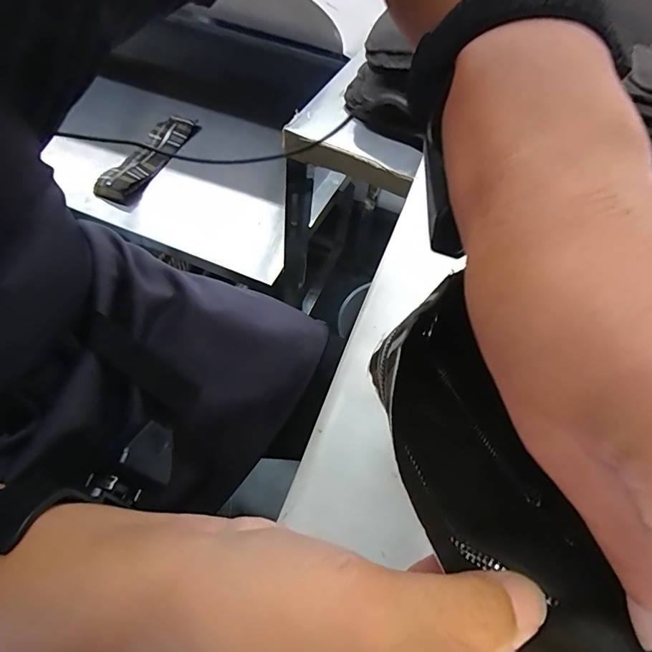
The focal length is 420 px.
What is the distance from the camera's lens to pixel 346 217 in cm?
116.0

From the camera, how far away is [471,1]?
0.144 m

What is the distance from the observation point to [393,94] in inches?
18.52

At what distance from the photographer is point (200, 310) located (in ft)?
1.483

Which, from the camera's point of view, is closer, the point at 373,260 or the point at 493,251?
the point at 493,251

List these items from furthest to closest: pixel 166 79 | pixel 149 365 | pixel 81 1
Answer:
pixel 166 79 > pixel 149 365 > pixel 81 1

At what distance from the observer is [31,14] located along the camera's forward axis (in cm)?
22.1

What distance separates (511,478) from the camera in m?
0.212

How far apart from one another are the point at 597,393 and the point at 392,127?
0.487m

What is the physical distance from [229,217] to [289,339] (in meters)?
0.501

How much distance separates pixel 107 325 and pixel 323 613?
0.361 m

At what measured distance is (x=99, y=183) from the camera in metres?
0.804

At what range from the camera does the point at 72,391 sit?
0.387 meters

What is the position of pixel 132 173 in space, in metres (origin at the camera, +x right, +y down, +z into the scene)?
(-0.382, -0.300, 0.836)

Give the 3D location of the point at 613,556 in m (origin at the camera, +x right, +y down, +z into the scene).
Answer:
(0.081, 0.065, 0.119)

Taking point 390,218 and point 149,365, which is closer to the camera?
point 149,365

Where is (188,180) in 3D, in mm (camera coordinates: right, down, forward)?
(-281, -296, 865)

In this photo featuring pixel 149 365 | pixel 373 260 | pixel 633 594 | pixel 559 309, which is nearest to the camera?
pixel 559 309

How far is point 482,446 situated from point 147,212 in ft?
2.797

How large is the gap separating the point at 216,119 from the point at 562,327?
1028mm

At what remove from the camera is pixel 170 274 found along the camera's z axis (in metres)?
0.472

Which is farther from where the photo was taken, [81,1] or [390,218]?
[390,218]

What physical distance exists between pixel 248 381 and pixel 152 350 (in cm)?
9.8
